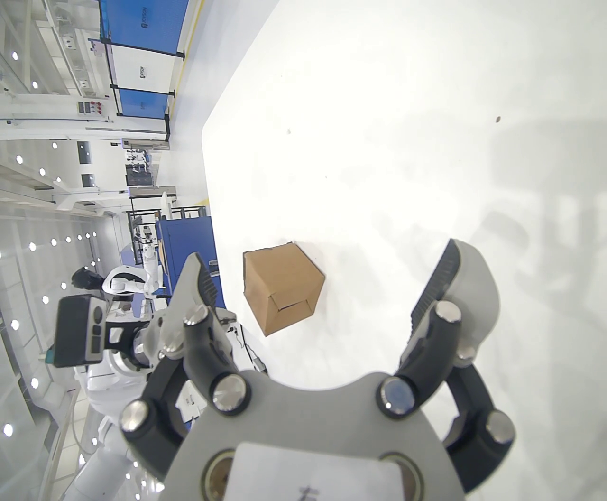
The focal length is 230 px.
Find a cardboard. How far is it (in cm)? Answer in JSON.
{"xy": [283, 284], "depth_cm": 27.8}
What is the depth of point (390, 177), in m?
0.213
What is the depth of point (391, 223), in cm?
21.9
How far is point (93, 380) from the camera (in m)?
0.285
